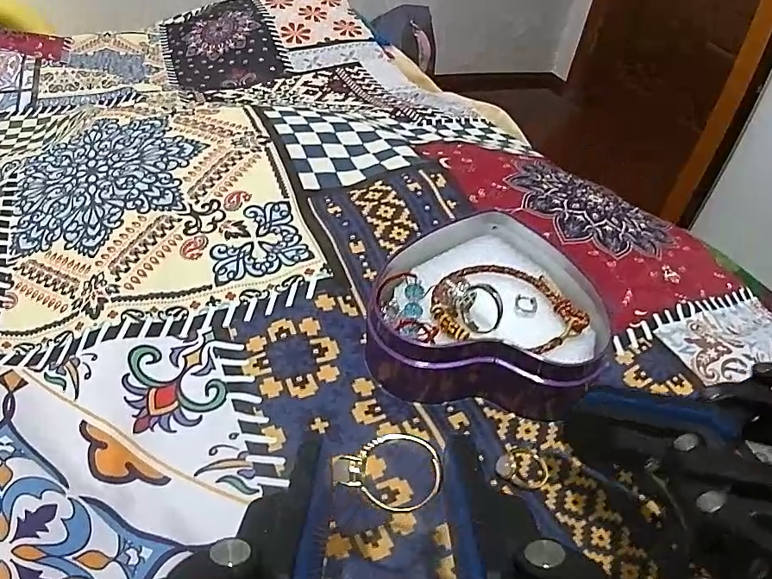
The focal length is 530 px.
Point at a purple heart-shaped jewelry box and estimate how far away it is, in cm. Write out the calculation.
Location: (411, 368)
Opposite edges: (371, 296), (610, 327)
Span in the image = √((610 − 371)² + (327 − 296)²) = 241 px
Physical span ≈ 10.0 cm
Depth = focal length × physical span ÷ span in the image = 530 × 10.0 ÷ 241 = 22.0 cm
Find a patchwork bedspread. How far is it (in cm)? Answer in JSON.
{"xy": [84, 272], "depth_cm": 23.3}
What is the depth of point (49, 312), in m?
0.22
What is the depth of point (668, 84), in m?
1.59
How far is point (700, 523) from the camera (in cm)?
10.6
